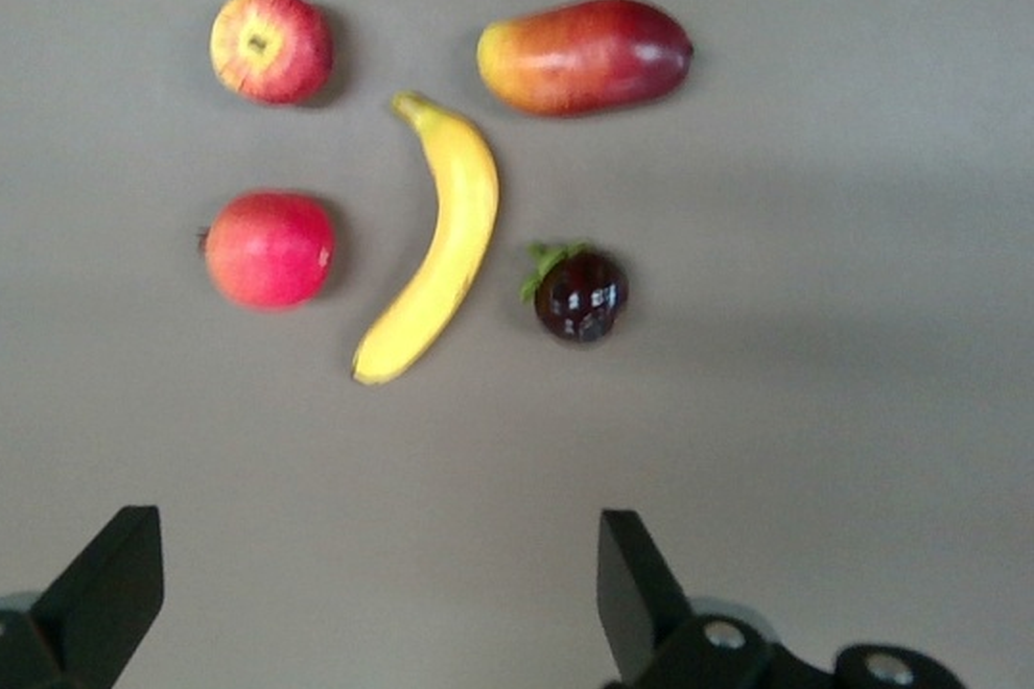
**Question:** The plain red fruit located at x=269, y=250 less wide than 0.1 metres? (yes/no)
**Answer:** yes

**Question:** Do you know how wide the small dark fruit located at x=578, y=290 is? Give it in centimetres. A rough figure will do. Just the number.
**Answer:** 5

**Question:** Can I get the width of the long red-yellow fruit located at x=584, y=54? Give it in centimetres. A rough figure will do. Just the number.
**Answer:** 6

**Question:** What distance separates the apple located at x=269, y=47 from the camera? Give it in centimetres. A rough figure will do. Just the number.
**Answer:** 43

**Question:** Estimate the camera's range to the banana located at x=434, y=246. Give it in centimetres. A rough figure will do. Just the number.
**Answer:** 47

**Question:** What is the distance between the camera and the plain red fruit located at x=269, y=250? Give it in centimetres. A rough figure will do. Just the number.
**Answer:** 45

